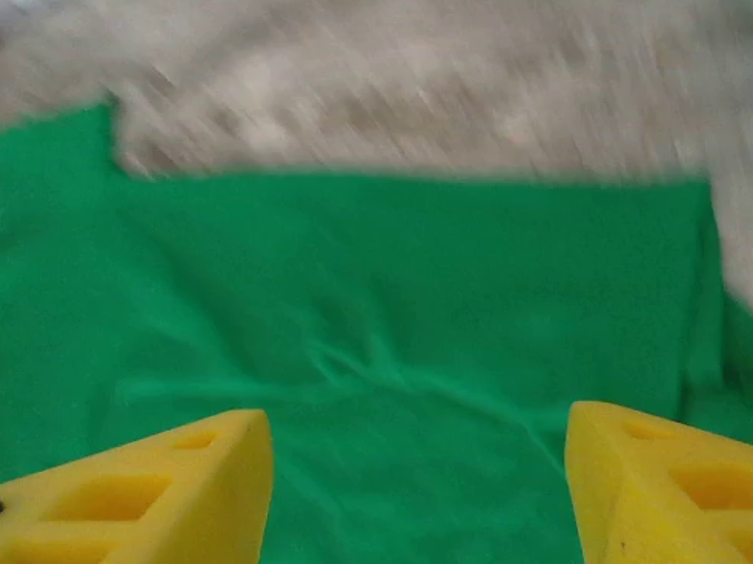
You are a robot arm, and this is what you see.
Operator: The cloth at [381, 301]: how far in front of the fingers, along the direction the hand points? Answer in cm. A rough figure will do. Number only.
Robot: 18
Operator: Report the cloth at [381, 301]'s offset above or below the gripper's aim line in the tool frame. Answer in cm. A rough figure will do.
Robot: down by 10
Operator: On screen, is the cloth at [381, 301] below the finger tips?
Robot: no
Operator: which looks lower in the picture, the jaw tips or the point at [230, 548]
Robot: the point at [230, 548]
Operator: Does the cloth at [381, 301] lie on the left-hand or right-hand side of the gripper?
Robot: left
